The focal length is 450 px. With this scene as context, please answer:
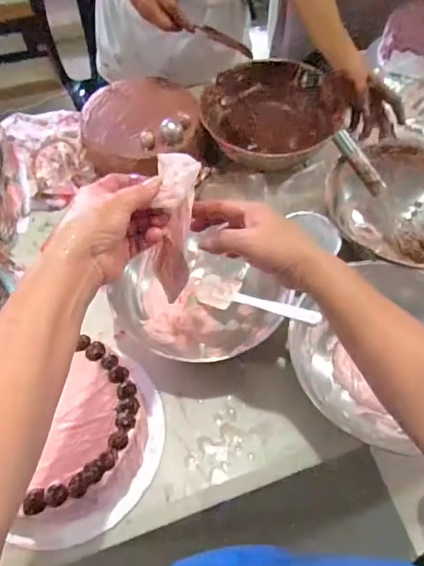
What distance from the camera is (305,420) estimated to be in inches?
22.15

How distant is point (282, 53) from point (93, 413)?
4.008 feet

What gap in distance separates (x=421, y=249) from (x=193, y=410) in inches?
16.67

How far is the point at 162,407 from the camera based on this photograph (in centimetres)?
58.6

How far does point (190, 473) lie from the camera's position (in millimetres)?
544

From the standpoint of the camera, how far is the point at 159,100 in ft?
2.520

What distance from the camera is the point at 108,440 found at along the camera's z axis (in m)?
0.486

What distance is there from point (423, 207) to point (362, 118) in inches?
6.88

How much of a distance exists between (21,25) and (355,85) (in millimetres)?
1799

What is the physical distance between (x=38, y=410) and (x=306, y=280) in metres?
0.227

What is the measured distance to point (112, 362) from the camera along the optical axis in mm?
531

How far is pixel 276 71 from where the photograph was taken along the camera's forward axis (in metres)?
0.814

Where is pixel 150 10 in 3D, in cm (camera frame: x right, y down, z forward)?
(-9.2, -40.8, 67.6)

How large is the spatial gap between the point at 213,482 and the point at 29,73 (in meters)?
2.101

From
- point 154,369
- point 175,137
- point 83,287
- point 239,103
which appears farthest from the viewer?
point 239,103

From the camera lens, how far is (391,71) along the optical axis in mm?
920

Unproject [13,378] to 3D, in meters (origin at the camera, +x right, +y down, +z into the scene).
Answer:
(-0.122, 0.059, 0.278)

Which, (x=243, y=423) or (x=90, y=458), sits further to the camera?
(x=243, y=423)

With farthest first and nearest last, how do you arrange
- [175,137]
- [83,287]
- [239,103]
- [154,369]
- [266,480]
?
[239,103]
[175,137]
[154,369]
[266,480]
[83,287]

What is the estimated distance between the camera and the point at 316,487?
536 millimetres

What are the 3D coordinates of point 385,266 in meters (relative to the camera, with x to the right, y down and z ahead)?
(0.224, -0.021, 0.581)

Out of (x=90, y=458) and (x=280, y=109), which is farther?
(x=280, y=109)

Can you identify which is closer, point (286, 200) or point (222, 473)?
point (222, 473)
